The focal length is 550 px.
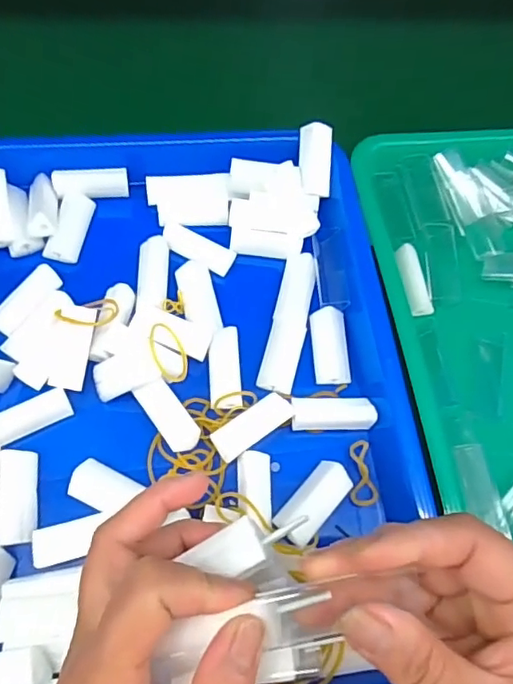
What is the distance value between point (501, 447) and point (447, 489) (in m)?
0.048

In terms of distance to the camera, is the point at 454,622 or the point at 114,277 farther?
the point at 114,277

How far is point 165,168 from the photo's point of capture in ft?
1.216

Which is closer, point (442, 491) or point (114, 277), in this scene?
point (442, 491)

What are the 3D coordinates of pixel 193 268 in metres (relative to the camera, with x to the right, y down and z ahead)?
(-0.039, -0.046, 0.341)

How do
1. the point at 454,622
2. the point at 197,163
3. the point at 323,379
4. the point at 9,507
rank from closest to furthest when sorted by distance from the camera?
1. the point at 454,622
2. the point at 9,507
3. the point at 323,379
4. the point at 197,163

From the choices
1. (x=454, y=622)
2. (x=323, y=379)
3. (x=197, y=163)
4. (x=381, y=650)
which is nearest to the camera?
(x=381, y=650)

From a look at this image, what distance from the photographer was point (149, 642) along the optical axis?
171 millimetres

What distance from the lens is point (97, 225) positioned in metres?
0.351

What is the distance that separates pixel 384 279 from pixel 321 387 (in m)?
0.077

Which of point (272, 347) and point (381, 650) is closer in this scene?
point (381, 650)

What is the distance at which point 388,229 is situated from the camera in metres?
0.351

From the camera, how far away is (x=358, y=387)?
1.067ft

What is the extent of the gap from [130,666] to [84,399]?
0.163m

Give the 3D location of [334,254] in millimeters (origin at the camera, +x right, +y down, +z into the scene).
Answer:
(50, -56, 350)

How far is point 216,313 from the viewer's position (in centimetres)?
33.5

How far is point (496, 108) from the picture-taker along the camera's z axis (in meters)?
0.759

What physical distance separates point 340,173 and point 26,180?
20.2 cm

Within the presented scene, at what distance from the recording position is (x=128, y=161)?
36.1cm

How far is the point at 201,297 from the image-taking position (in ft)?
1.104

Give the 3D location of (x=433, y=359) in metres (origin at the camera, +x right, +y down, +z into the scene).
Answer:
(0.106, 0.010, 0.327)

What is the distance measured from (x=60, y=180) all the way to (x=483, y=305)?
28.1 centimetres

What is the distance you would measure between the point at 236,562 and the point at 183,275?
188mm
